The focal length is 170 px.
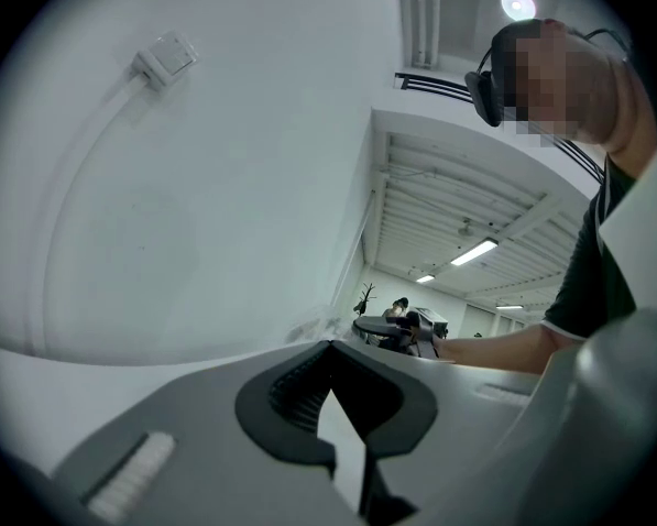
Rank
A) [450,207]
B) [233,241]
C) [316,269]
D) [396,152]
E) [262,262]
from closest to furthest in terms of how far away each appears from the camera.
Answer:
[233,241]
[262,262]
[316,269]
[396,152]
[450,207]

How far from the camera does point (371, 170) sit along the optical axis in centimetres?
163.3

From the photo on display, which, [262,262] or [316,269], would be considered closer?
[262,262]

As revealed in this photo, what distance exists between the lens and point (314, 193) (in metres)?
0.732

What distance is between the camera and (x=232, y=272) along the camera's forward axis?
0.456 metres

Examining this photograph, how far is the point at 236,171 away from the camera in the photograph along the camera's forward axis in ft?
1.150

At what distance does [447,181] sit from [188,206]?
2.210 m

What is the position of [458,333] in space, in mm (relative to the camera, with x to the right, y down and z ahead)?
(4831, 2671, 4967)

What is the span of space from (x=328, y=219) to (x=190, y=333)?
2.917ft

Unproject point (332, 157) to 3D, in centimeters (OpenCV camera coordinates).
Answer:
(2.0, -53.9, 76.8)

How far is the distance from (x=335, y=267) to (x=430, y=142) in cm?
156.7

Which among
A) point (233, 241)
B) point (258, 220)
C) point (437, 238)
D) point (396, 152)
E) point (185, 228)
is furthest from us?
point (437, 238)

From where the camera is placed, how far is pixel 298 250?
79.4cm

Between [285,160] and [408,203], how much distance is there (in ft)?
7.528

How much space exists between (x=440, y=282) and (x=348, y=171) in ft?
19.094

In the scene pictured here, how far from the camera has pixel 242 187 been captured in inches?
15.29

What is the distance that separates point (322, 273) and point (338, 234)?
1.107 feet

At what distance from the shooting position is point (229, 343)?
51.7 centimetres

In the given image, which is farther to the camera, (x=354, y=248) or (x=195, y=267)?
(x=354, y=248)

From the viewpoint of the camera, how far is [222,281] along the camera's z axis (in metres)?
0.430

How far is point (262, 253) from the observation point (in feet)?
1.822

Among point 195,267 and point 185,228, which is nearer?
point 185,228

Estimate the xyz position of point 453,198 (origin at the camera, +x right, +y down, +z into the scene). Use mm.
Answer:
(1594, -825, 1733)
